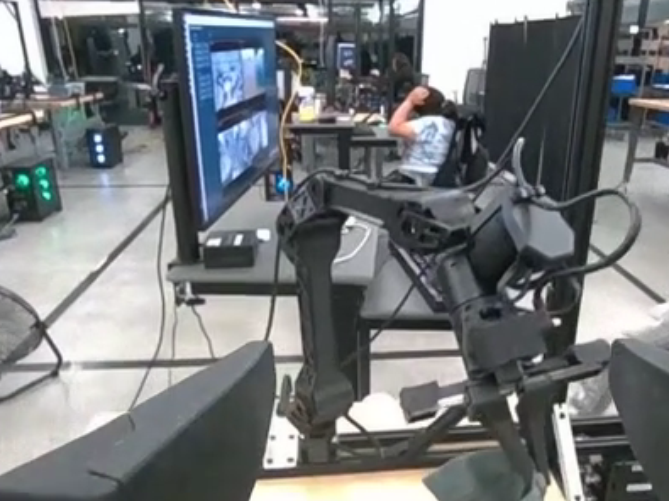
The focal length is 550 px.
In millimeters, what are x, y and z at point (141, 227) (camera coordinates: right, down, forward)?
(-1596, -188, 4739)

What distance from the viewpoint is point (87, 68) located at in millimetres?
5851

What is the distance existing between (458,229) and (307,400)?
42.7 centimetres

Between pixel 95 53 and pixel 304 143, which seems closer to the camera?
pixel 304 143

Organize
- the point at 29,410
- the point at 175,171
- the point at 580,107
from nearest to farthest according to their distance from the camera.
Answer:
the point at 580,107
the point at 175,171
the point at 29,410

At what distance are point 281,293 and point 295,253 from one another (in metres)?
0.506

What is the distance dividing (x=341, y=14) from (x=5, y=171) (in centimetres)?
331.6

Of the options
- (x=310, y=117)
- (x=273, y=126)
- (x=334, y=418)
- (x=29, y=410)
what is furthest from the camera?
(x=310, y=117)

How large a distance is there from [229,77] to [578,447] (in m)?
1.041

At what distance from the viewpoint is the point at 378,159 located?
162.42 inches

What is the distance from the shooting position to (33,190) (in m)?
5.049

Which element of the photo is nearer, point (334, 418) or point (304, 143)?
point (334, 418)

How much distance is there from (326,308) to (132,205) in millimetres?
5044

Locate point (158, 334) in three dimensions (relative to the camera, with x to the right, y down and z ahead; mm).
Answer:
(-930, 449, 3008)

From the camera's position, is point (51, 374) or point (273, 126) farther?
point (51, 374)

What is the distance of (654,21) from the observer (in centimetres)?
511.5

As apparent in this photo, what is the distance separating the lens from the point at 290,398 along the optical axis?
34.41 inches

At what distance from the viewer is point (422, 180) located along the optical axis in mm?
3542

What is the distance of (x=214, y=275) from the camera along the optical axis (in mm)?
1249

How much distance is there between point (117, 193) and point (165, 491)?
20.206 feet

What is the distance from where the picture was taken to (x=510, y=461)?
1.451ft

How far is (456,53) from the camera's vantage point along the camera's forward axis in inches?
202.04

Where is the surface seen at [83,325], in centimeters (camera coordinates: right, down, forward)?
(-135.8, 41.4, 311.0)
